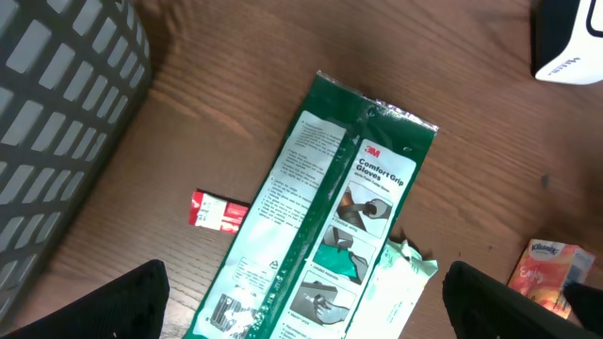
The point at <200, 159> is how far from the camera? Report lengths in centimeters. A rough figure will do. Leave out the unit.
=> 32
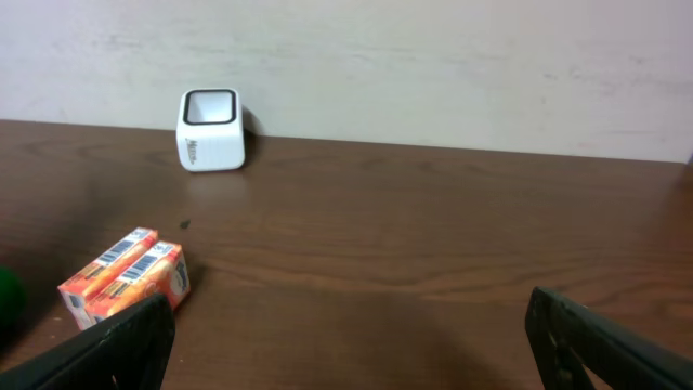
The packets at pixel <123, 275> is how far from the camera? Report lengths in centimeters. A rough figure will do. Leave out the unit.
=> 25
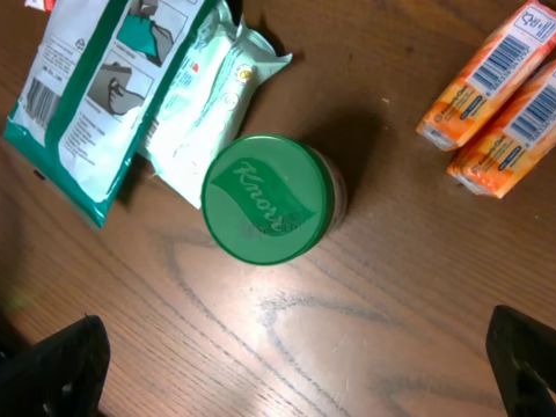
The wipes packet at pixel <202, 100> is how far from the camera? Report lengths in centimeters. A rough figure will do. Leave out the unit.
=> 26
